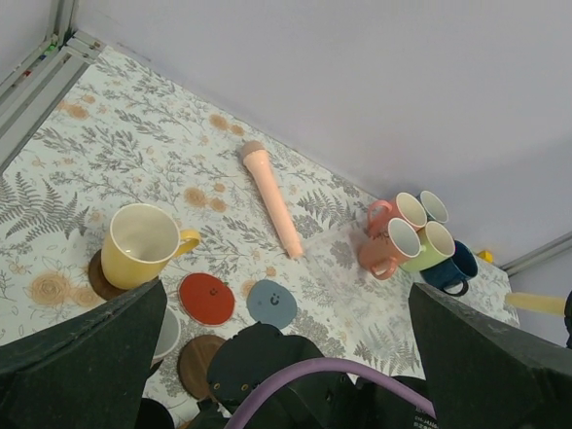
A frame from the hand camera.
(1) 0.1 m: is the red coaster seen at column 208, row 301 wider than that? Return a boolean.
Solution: False
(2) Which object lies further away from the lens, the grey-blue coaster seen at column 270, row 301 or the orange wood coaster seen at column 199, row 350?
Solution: It's the grey-blue coaster.
